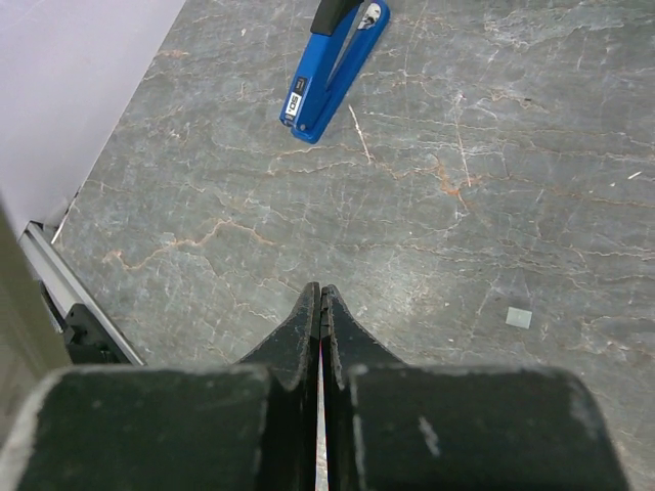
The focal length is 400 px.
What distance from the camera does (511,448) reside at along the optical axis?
3.0cm

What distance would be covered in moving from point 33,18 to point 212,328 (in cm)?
45.6

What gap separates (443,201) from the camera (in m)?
0.32

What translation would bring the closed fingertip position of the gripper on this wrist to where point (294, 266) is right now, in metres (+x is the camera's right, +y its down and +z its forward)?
(-0.027, 0.000, 0.216)

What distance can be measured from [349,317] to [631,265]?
0.23 m

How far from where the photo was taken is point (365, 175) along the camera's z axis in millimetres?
354

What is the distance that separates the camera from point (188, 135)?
1.582ft

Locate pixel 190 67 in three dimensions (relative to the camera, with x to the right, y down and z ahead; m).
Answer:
(-0.174, -0.233, 0.515)

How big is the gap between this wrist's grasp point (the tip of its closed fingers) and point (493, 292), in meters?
0.18

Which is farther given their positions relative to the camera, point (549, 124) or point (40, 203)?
point (40, 203)

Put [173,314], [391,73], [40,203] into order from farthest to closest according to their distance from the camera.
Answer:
[40,203] > [173,314] > [391,73]

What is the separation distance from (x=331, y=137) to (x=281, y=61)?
0.13 meters

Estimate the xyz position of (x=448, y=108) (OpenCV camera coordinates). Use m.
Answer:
(0.102, -0.114, 0.331)

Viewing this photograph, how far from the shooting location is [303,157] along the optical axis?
1.282ft

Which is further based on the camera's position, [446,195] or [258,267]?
[258,267]

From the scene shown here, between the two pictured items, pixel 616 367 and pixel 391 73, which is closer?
pixel 616 367

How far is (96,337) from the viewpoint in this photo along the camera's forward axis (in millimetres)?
456

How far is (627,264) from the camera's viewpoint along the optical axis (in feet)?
0.82

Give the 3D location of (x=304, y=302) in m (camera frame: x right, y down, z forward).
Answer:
(-0.007, 0.017, 0.126)

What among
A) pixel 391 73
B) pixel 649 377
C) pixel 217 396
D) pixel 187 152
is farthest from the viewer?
pixel 187 152

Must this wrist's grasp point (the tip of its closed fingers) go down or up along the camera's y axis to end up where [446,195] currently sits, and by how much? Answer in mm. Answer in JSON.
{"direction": "up", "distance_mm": 58}

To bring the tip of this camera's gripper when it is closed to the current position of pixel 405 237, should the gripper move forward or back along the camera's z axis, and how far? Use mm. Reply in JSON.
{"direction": "forward", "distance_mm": 173}

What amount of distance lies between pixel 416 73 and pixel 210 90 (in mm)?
258

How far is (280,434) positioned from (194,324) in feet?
1.26

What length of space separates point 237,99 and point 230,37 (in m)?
0.10

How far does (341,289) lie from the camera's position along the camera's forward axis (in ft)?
1.11

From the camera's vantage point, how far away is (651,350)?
0.23m
